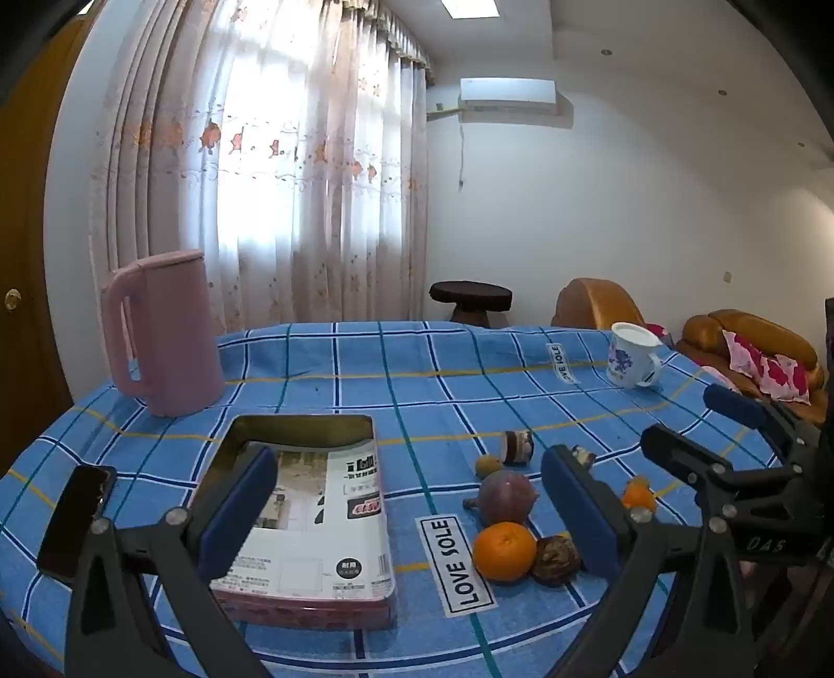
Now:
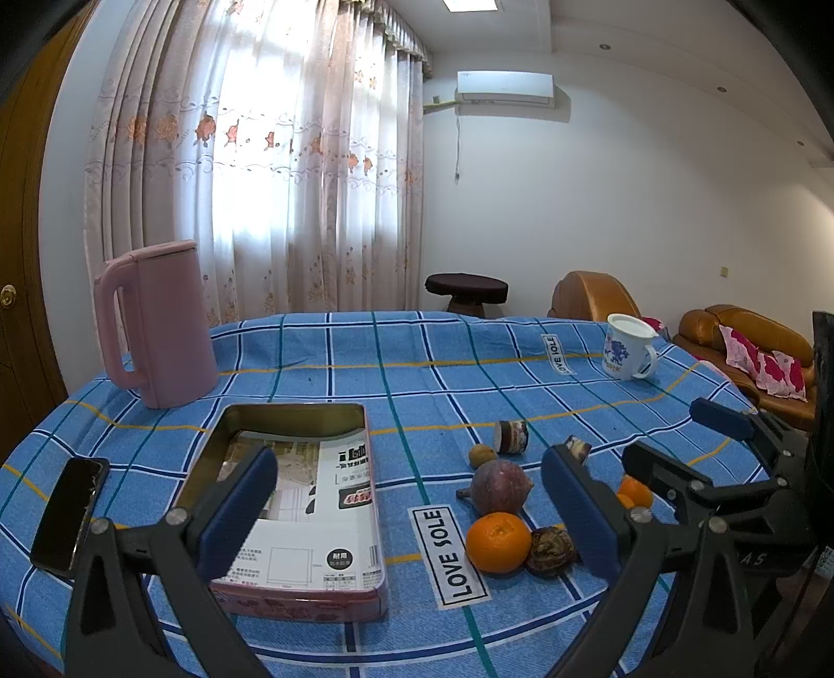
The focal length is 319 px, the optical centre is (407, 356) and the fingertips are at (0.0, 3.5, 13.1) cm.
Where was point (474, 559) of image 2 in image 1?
[480, 568]
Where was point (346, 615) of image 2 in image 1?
[356, 623]
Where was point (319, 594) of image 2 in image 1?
[328, 603]
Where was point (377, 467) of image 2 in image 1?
[384, 477]
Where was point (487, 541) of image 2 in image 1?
[493, 550]
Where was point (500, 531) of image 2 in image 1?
[506, 540]
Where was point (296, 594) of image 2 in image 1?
[305, 603]
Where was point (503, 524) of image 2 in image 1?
[510, 533]
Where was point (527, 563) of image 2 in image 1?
[532, 571]
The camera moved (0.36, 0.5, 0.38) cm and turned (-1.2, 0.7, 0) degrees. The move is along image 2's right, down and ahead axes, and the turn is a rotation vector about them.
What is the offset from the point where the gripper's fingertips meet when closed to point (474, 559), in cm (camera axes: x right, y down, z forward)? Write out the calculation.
In image 1: (480, 568)
Lens distortion: too large to triangulate
Depth ~ 18.4 cm
Right of the camera ~ 4.6 cm
Down from the camera ~ 13.9 cm
Offset = (right, down, depth) - fingertips = (4.6, 13.9, 18.4) - (0.0, 3.5, 13.1) = (4.6, 10.4, 5.3) cm
Would the fingertips close on that exact spot? no
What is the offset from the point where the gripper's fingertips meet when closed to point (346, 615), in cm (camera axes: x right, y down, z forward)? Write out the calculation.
In image 1: (356, 623)
Lens distortion: too large to triangulate
Depth ~ 14.1 cm
Right of the camera ~ -3.6 cm
Down from the camera ~ 15.4 cm
Offset = (right, down, depth) - fingertips = (-3.6, 15.4, 14.1) - (0.0, 3.5, 13.1) = (-3.6, 11.9, 1.0) cm
Would the fingertips close on that exact spot? no
